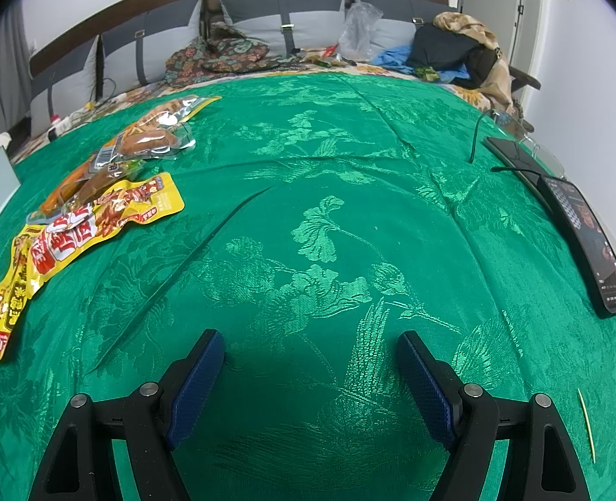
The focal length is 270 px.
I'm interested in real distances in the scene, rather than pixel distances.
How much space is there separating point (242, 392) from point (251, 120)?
0.275 meters

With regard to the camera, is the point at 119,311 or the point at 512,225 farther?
the point at 512,225

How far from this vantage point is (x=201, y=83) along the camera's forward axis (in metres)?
0.718

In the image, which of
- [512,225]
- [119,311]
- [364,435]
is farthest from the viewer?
[512,225]

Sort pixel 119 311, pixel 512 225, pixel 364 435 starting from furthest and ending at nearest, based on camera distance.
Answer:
pixel 512 225, pixel 119 311, pixel 364 435

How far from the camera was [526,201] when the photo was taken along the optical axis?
191mm

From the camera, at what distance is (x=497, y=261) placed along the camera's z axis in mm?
144

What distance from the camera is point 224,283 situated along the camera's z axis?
0.448ft

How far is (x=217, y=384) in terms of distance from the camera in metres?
0.102

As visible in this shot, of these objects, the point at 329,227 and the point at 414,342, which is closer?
the point at 414,342

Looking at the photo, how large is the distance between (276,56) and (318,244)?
951 millimetres

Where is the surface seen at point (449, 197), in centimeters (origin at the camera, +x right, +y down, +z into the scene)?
(10.9, -4.2, 18.5)

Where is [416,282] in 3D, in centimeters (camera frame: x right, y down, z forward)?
(5.8, 1.7, 13.6)

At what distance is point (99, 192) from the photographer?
0.177m

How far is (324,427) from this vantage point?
0.091 meters

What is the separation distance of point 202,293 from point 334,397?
0.084 metres

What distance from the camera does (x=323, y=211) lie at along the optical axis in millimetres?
171

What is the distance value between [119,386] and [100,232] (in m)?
0.115

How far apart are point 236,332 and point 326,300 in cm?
4.6

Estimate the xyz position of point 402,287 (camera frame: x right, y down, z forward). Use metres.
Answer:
(0.049, 0.019, 0.134)

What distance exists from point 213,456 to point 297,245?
11.7 cm

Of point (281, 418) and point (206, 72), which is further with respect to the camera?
point (206, 72)

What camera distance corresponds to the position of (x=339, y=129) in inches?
10.06
